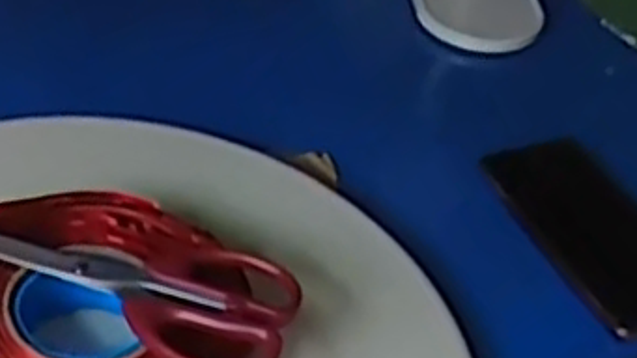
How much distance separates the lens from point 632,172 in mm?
865

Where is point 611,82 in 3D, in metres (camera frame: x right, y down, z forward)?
(0.217, -0.070, 0.866)

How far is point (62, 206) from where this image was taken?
22.97 inches

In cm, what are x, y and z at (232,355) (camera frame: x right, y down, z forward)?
(-4.1, 8.4, 51.7)

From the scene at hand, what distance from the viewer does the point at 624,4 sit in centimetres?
96.9

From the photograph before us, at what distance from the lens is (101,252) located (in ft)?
1.81

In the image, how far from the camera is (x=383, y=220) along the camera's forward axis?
68.2 cm

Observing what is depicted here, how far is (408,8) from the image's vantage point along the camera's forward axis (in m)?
0.94

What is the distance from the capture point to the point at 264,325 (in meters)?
0.52

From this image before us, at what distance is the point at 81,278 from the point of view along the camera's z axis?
1.741 feet

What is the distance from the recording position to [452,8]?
92.0 cm
